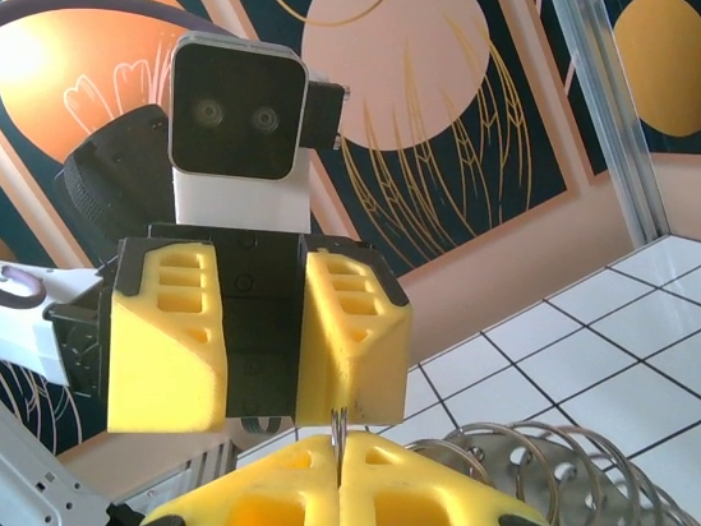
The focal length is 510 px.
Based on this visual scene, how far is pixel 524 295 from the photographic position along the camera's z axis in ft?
2.556

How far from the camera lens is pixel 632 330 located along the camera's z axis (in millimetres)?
585

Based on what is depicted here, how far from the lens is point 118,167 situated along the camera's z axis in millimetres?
237

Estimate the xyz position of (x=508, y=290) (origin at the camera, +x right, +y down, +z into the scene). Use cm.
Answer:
(24.0, 4.2, 77.5)

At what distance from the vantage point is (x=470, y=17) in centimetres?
68.4

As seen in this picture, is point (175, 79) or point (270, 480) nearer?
point (270, 480)

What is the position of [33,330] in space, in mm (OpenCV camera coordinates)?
(-181, 38, 278)

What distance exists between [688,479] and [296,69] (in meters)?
0.432

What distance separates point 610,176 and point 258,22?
0.548 m

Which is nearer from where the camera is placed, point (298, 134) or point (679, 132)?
point (298, 134)

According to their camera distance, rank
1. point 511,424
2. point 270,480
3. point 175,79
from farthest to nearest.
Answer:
1. point 511,424
2. point 175,79
3. point 270,480

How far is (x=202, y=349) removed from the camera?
0.342 feet

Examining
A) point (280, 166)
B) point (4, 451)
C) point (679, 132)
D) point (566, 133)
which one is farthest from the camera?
point (566, 133)

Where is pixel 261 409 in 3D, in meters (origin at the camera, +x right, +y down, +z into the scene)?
(-0.032, 0.053, 0.180)

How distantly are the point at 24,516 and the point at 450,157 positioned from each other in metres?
0.634

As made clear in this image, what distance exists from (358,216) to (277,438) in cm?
34.1

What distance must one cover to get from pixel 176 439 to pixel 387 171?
1.701ft

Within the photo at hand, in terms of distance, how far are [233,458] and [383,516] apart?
73.8 centimetres

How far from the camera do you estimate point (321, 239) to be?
0.174 m

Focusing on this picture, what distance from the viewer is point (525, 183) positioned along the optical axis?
748 millimetres

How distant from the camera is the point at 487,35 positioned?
692 mm

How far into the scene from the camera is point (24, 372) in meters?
0.704
